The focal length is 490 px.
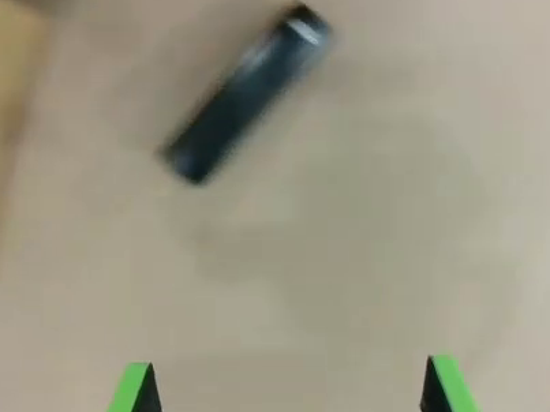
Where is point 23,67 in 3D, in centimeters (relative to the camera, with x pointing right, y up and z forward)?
(-15.3, 8.5, 26.7)

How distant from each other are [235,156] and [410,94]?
11.7 centimetres

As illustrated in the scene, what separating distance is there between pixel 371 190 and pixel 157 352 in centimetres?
17.9

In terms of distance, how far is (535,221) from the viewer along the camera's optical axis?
0.327m

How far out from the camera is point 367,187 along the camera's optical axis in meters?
0.310

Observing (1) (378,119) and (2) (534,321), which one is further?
(2) (534,321)

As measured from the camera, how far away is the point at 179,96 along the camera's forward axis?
289 mm

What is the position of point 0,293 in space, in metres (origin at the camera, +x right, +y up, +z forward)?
(-0.189, -0.058, 0.300)

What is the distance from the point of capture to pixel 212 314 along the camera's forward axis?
1.039 ft

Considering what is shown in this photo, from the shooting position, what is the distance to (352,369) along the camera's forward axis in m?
0.335

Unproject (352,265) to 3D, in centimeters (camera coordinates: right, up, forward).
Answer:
(5.1, -3.9, 31.9)

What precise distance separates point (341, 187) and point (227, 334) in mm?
123

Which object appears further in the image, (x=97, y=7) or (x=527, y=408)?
(x=527, y=408)

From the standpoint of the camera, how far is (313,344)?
1.076 ft

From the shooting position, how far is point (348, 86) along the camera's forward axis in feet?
0.973

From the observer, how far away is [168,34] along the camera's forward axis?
0.923 ft

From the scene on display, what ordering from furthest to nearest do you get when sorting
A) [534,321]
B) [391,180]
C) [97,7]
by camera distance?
[534,321] > [391,180] > [97,7]

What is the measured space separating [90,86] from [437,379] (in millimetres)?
254

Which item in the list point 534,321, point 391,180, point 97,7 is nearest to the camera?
point 97,7

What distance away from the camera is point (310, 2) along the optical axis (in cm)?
28.5

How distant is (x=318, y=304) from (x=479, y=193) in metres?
0.134

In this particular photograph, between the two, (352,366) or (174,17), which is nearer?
(174,17)

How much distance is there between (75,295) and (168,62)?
0.529ft
